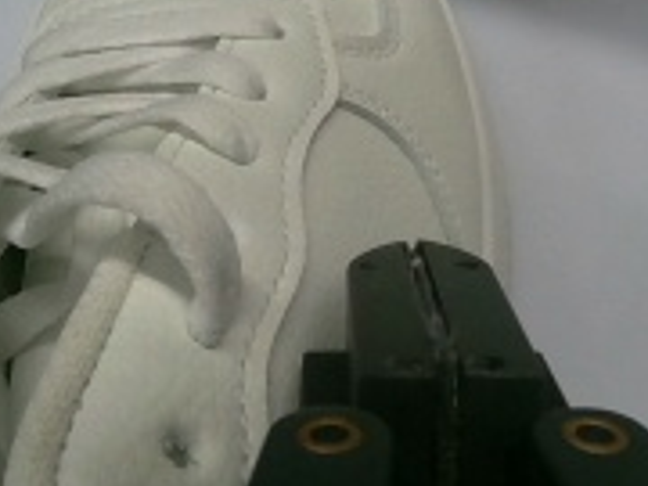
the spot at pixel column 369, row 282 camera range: 10 centimetres
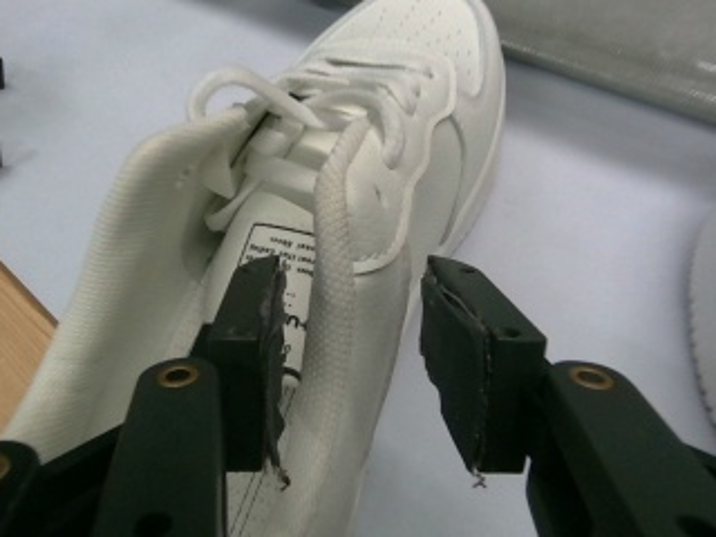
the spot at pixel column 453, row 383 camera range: 9 centimetres
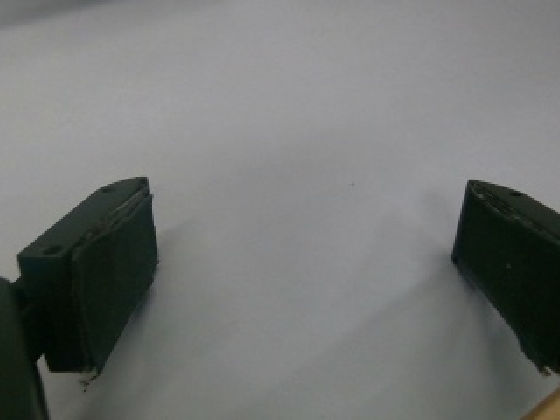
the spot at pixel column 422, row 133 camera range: 13 centimetres
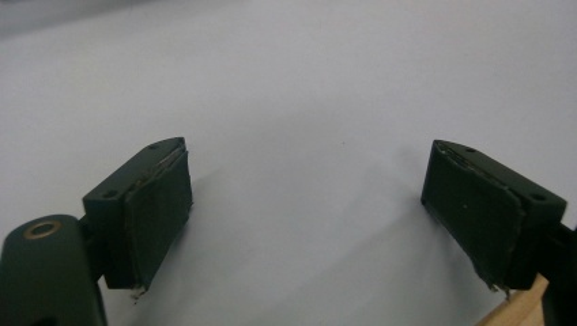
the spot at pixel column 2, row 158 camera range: 11 centimetres
